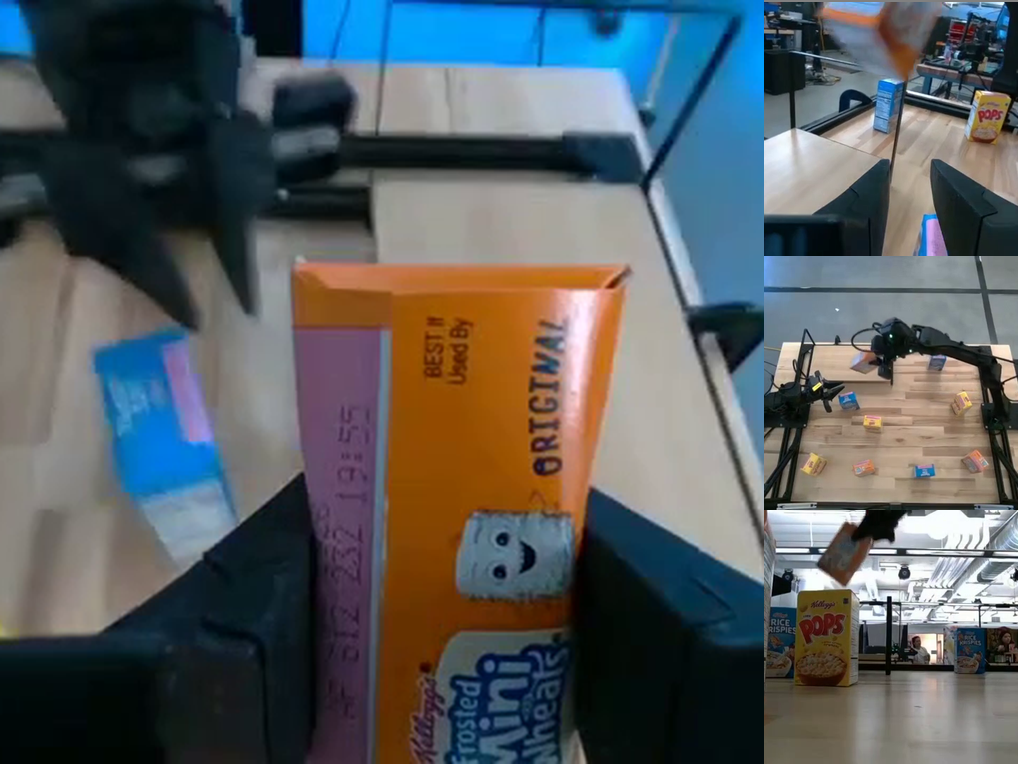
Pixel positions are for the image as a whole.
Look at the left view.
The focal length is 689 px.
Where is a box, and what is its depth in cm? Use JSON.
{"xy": [461, 510], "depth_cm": 7.6}
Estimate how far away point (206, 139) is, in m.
0.292
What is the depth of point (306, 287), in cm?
7.6
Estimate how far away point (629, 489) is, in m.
0.385
